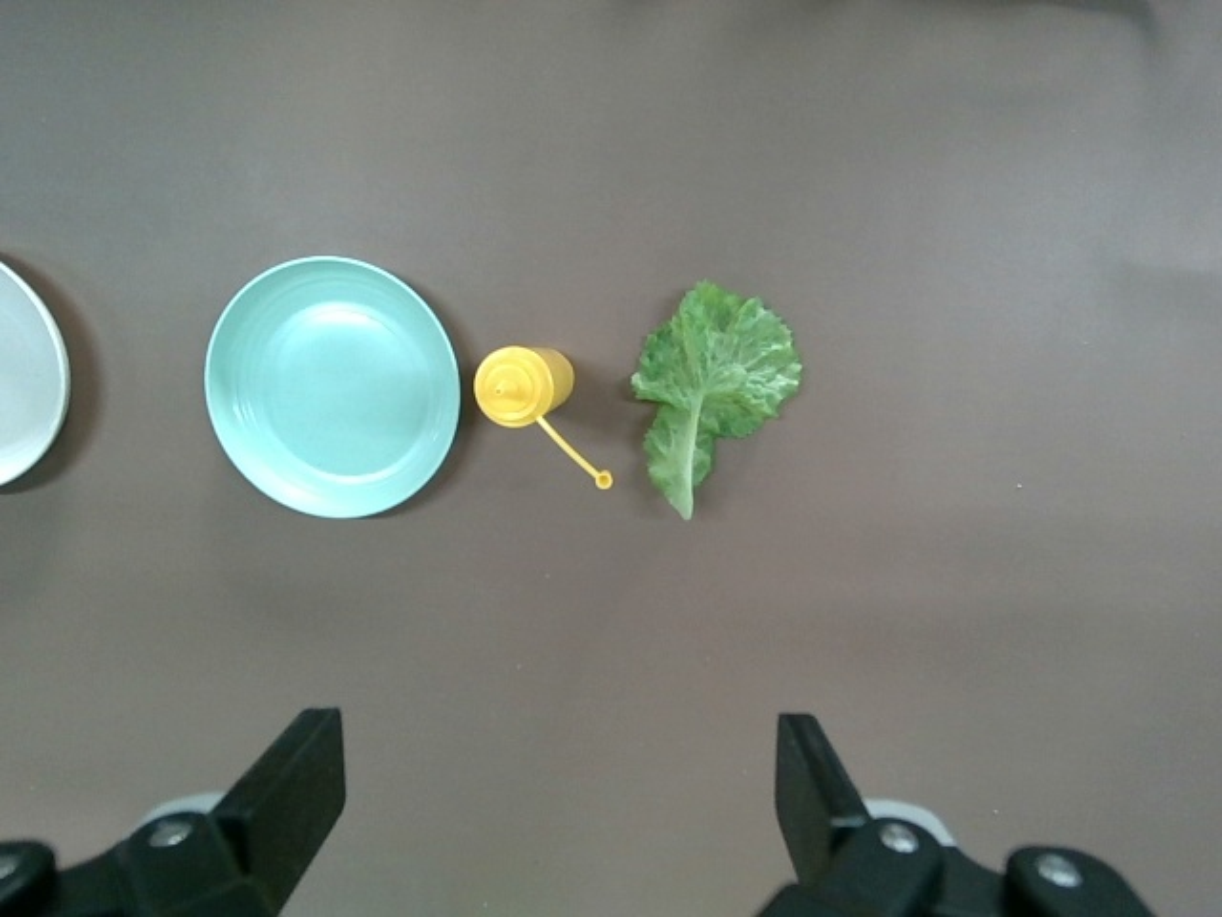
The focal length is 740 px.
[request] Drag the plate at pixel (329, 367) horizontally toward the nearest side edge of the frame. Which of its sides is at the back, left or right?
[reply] Right
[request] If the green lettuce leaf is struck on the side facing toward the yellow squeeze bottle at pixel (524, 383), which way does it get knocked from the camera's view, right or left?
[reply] Right
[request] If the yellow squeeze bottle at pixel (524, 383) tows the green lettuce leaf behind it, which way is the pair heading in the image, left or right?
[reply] Left
